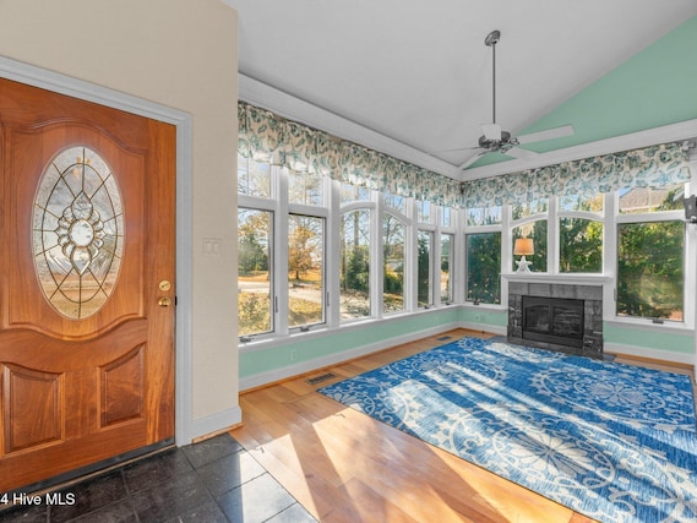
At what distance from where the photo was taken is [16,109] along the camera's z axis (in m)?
1.72

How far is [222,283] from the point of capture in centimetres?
242

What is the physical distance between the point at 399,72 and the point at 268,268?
2371 mm

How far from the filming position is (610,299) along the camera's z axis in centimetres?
435

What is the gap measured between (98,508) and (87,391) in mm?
592

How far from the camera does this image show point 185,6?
88.9 inches

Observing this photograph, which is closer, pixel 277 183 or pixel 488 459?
pixel 488 459

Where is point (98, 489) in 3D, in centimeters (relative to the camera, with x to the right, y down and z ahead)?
(-131, 120, 182)

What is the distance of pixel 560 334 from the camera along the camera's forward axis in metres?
4.69

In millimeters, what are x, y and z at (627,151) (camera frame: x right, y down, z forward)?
(3475, -1372, 4159)

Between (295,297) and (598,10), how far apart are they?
408 centimetres

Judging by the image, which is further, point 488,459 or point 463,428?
point 463,428

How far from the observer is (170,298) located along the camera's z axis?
7.22 ft

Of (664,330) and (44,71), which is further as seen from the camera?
(664,330)

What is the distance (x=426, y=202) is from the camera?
17.2 feet

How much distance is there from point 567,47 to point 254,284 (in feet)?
13.6

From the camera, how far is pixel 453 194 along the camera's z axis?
5.55 metres

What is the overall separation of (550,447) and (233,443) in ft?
6.76

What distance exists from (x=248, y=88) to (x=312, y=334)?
8.08 ft

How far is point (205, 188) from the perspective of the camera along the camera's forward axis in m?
2.33

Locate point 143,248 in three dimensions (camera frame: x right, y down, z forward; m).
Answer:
(-1.25, -0.08, 2.10)

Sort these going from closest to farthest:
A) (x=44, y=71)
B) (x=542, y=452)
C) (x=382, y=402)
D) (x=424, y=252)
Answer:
(x=44, y=71), (x=542, y=452), (x=382, y=402), (x=424, y=252)

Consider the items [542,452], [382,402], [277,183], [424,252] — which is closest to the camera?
[542,452]
